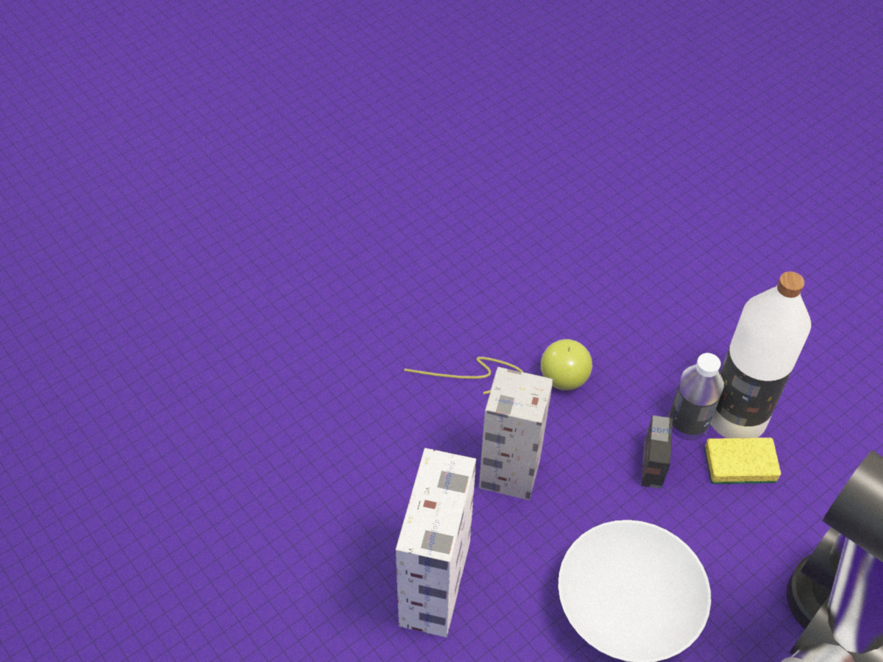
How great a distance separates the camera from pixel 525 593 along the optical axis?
4.909 ft

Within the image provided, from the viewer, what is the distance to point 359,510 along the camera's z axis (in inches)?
61.67

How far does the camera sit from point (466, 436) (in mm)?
1640

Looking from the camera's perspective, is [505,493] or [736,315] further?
[736,315]

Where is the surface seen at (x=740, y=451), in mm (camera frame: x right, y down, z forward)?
(421, 170, 1601)

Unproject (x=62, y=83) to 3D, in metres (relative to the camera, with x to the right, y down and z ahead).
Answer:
(-0.694, -0.453, 2.083)

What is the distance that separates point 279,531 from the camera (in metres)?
1.546

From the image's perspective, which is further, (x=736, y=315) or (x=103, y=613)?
(x=736, y=315)

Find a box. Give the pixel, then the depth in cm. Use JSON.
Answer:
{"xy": [657, 451], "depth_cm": 154.8}

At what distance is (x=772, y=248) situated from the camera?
6.115ft

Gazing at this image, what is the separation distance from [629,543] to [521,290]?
0.471 metres

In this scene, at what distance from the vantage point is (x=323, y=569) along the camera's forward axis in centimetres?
151.3

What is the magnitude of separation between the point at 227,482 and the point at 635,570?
57.2 cm

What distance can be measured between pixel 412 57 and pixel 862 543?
1335 mm

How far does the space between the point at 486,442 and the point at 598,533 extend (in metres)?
0.190

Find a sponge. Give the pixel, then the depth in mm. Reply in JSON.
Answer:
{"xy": [742, 460], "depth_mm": 1593}

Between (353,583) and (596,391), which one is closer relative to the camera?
(353,583)

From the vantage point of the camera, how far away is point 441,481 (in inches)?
52.87

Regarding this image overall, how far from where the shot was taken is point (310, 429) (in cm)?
164.4
